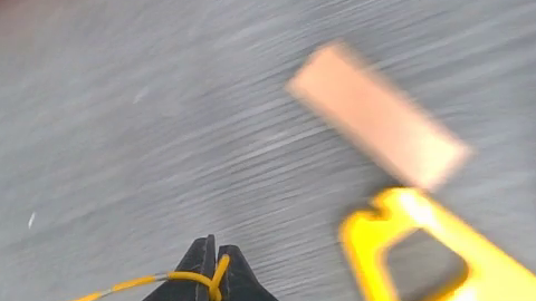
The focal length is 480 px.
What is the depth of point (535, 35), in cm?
20.6
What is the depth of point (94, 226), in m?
0.25
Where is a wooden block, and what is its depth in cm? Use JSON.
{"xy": [348, 94], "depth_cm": 20.8}
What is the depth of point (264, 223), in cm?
23.2
